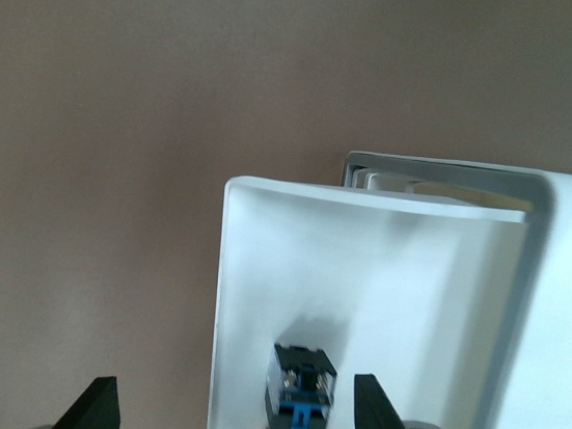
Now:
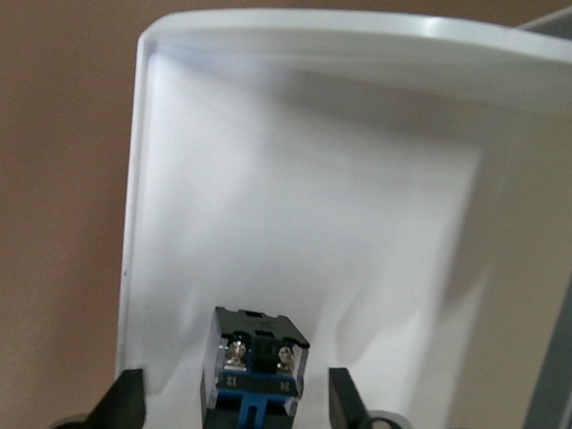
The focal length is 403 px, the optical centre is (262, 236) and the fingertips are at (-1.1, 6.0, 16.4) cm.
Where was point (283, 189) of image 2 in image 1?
[320, 265]
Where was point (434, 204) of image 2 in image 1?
[428, 271]
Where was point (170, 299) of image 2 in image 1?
[244, 340]
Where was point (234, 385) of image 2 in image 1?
[290, 399]
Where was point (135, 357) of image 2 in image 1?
[223, 377]
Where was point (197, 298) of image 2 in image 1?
[262, 338]
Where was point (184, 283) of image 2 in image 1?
[253, 329]
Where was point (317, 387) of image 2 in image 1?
[343, 394]
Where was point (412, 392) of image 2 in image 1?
[415, 393]
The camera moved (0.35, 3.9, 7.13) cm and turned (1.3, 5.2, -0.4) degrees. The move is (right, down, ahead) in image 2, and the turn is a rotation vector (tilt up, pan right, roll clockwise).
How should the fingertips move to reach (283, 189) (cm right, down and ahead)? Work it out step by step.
In image 1: (320, 265)
Lens distortion: small
Corrected for the turn = (320, 265) rotated by (-1.3, -5.2, 0.4) degrees = (283, 274)
Shift in y = 274 - 189 = 85 px
Pixels from centre = 274 - 236 = 38 px
Depth = (focal length · move down - pixels from centre · move ahead) / shift = (403 · 3.9 - 38 · 7.13) / 85 = (1571.7 - 270.94) / 85 = 1300.76 / 85 = 15.3 cm
Right of the camera = (x - centre x) · depth / focal length = (283 - 262) · 15.3 / 403 = 0.8 cm
Down from the camera = (y - centre y) · depth / focal length = (189 - 236) · 15.3 / 403 = -1.8 cm
From the fingertips = (right, down, depth) - fingertips = (0.8, -1.8, 15.3) - (-1.1, 6.0, 16.4) = (1.9, -7.8, -1.1) cm
Between the fingers? no
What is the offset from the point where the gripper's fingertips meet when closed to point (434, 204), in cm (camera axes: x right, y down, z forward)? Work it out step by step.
In image 1: (428, 271)
Lens distortion: small
Corrected for the turn = (428, 271) rotated by (-1.3, -5.2, 0.4) degrees = (387, 280)
Shift in y = 280 - 204 = 76 px
Pixels from centre = 280 - 236 = 44 px
Depth = (focal length · move down - pixels from centre · move ahead) / shift = (403 · 3.9 - 44 · 7.13) / 76 = (1571.7 - 313.72) / 76 = 1257.98 / 76 = 16.6 cm
Right of the camera = (x - centre x) · depth / focal length = (434 - 262) · 16.6 / 403 = 7.1 cm
Down from the camera = (y - centre y) · depth / focal length = (204 - 236) · 16.6 / 403 = -1.3 cm
From the fingertips = (right, down, depth) - fingertips = (7.1, -1.3, 16.6) - (-1.1, 6.0, 16.4) = (8.2, -7.3, 0.2) cm
Between the fingers? no
